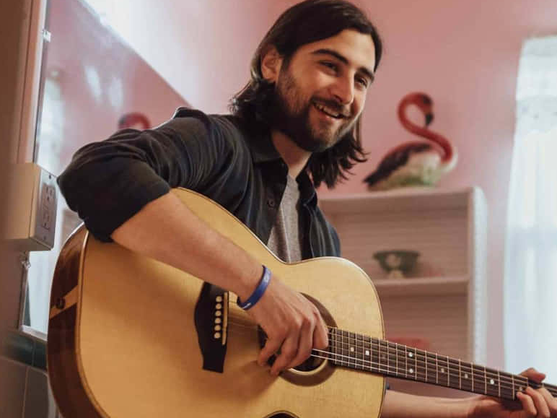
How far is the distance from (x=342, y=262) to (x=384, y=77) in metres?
2.16

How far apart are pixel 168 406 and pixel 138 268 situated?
196 millimetres

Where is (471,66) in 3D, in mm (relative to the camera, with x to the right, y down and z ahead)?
(700, -513, 3841)

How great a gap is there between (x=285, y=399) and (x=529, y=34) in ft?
8.44

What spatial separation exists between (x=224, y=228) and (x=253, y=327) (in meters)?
0.16

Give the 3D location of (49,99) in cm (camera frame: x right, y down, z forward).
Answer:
(-50, -24, 238)

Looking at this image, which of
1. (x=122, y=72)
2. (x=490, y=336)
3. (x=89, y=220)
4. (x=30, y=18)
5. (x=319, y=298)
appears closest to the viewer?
(x=89, y=220)

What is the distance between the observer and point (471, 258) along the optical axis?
342cm

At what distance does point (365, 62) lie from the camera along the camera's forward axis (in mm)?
1998

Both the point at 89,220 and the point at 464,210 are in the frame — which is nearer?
the point at 89,220

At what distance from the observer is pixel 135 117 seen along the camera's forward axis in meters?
2.87

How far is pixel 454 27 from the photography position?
392 centimetres

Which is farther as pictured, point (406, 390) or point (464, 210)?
point (464, 210)

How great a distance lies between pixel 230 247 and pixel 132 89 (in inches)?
56.4

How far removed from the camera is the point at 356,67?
6.48 feet

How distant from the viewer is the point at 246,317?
156 centimetres

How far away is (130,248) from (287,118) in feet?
1.86

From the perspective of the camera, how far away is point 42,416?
5.99 feet

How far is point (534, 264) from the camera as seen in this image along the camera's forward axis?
3.44 metres

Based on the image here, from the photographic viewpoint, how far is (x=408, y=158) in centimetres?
360

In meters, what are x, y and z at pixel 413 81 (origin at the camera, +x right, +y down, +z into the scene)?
(0.50, -0.47, 3.88)

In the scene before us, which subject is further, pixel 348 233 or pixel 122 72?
pixel 348 233

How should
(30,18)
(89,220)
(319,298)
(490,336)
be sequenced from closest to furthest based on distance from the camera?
1. (89,220)
2. (319,298)
3. (30,18)
4. (490,336)
